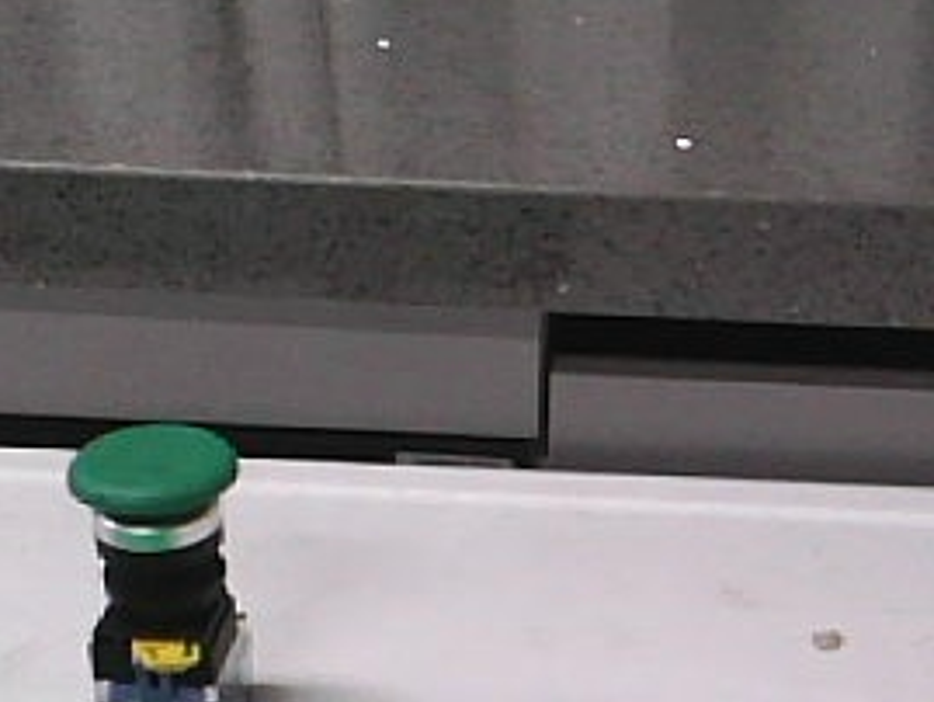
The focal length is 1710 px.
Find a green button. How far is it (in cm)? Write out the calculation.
Pixel: (157, 470)
Opposite edges: (71, 472), (237, 472)
Size in the image = 237 - 71 = 166 px
True size: about 3.7 cm
Depth = focal length * true size / size in the image = 1710 * 3.7 / 166 = 38.1 cm
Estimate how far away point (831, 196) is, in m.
0.503
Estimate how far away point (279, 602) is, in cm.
48.4
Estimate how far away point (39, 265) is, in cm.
52.4
